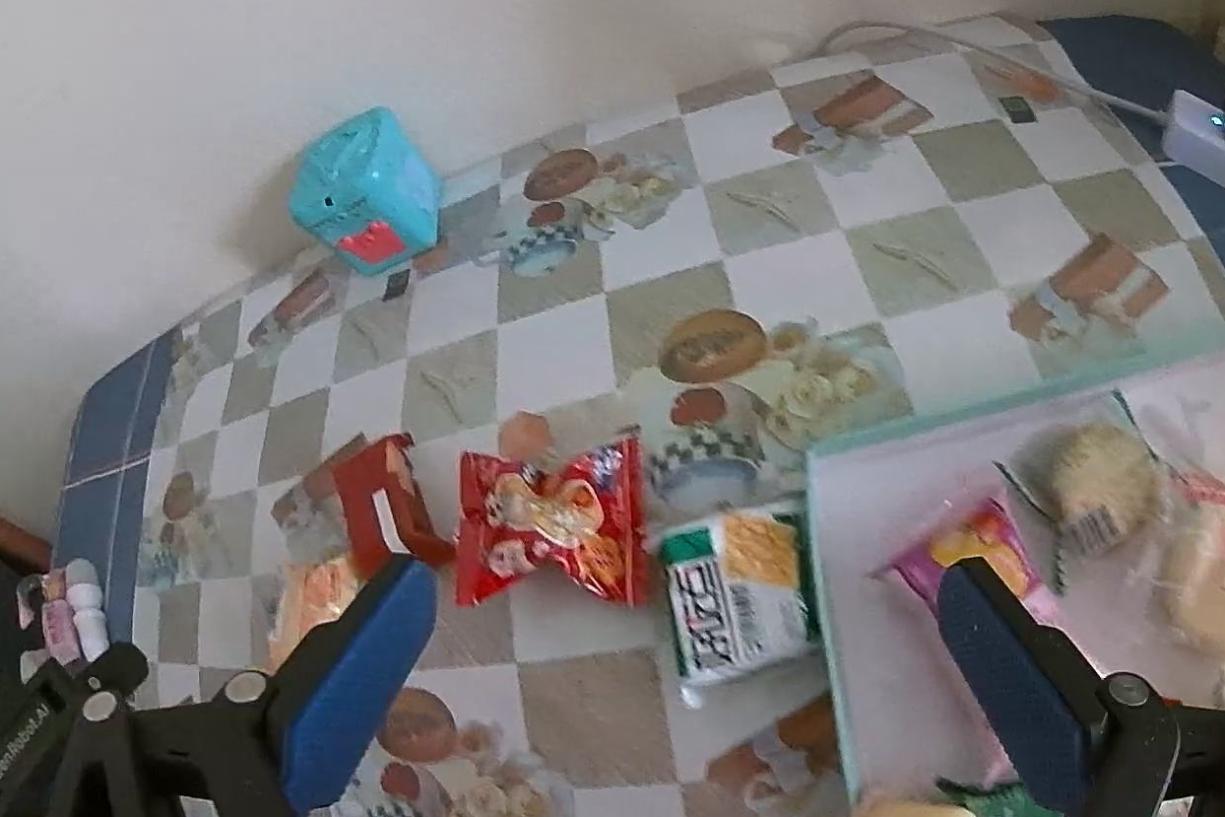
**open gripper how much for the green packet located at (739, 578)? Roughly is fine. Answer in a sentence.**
From the image, the width of the green packet located at (739, 578) is estimated at 5 cm.

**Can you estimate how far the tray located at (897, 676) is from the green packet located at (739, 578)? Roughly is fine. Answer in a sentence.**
Going straight from the green packet located at (739, 578) to the tray located at (897, 676) covers 8 cm.

